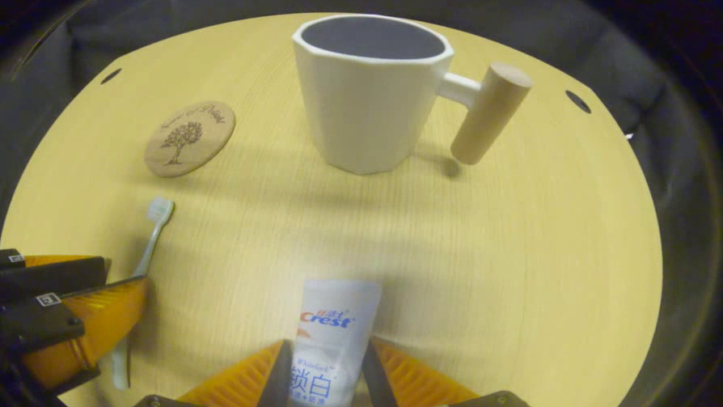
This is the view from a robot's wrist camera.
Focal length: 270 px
> Of the surface at (235, 70) and the surface at (241, 328), which has the smaller depth? Reply in plain English.
the surface at (241, 328)
> distance camera the surface at (461, 377)
Reply in plain English.
The depth is 125 mm.
> Which is farther from the spot the photo was taken from, the surface at (326, 103) or the surface at (116, 199)? Reply in plain English.
The surface at (116, 199) is farther.
> depth of the surface at (410, 181)
Reply in plain English.
Depth: 186 mm.
> What's the range from the camera to the surface at (279, 213)? Reply in plain English.
173 mm from the camera.
